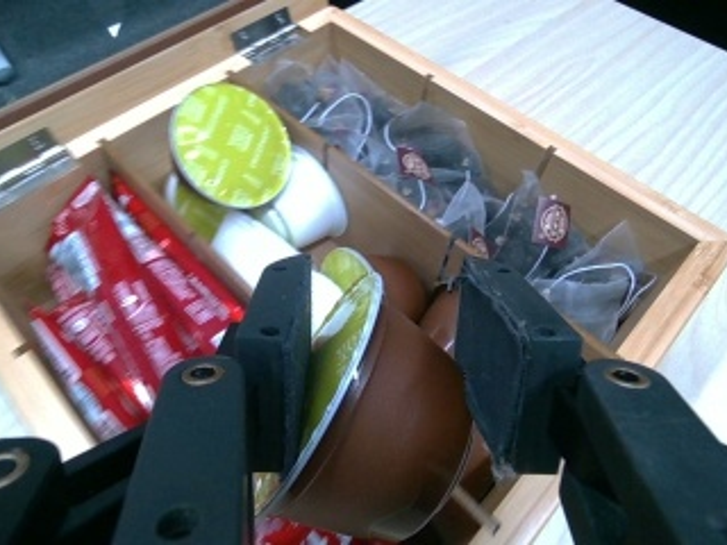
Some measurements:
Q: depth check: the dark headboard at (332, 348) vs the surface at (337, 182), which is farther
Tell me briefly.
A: I can't tell, because I don't see any dark headboard.
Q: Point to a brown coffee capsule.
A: (398, 418)
